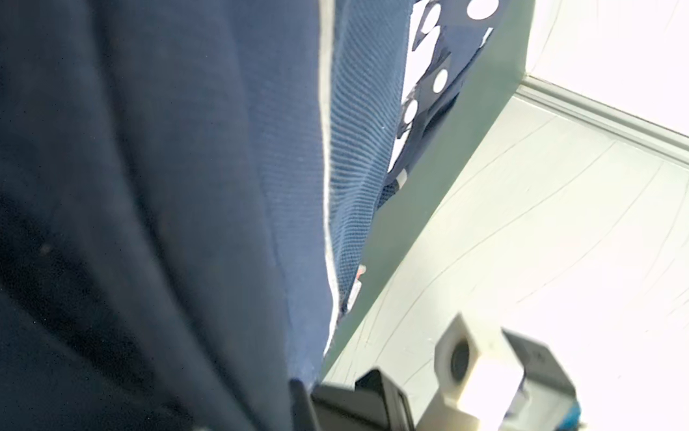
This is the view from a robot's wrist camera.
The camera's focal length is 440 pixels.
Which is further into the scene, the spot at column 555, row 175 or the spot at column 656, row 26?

the spot at column 555, row 175

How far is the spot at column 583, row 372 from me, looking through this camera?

approx. 723 mm

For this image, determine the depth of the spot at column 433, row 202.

approx. 757 mm

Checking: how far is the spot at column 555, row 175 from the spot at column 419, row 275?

approx. 268 mm

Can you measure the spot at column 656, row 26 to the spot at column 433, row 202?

approx. 345 mm

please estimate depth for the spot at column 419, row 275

approx. 806 mm

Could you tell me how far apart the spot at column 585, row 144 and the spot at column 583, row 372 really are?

approx. 333 mm

